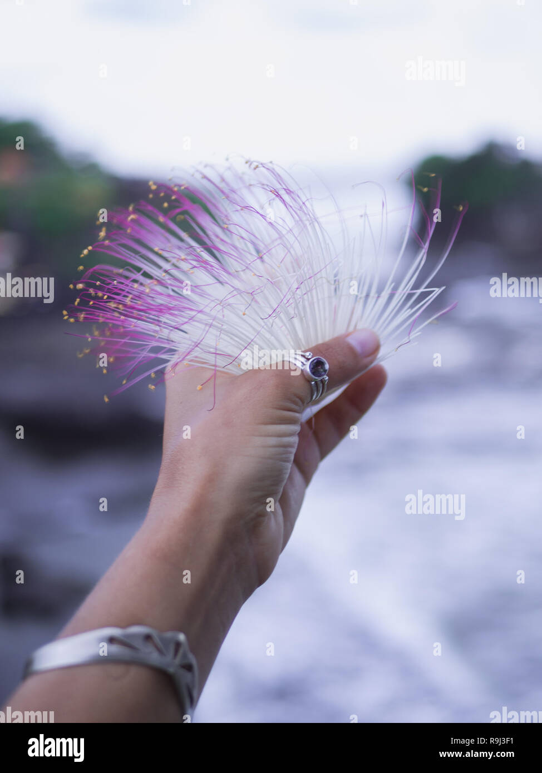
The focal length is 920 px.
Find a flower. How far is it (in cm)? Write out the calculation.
Location: (246, 273)
Opposite edges: (77, 285), (444, 257)
Apparent size = sqrt((444 - 77)**2 + (285 - 257)**2) = 368 px
Actual size ~ 16.6 cm
Depth = focal length * actual size / apparent size = 920 * 16.6 / 368 = 41.5 cm
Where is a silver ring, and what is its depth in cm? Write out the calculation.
Location: (313, 372)
Opposite edges: (305, 352), (323, 396)
Apparent size = sqrt((323 - 305)**2 + (396 - 352)**2) = 48 px
Actual size ~ 2.0 cm
Depth = focal length * actual size / apparent size = 920 * 2.0 / 48 = 38.3 cm
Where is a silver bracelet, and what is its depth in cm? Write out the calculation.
Location: (124, 652)
Opposite edges: (36, 650), (196, 662)
Apparent size = sqrt((196 - 36)**2 + (662 - 650)**2) = 160 px
Actual size ~ 5.4 cm
Depth = focal length * actual size / apparent size = 920 * 5.4 / 160 = 31.1 cm
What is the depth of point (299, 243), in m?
0.408
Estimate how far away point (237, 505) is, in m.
0.367
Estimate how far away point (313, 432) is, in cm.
47.0
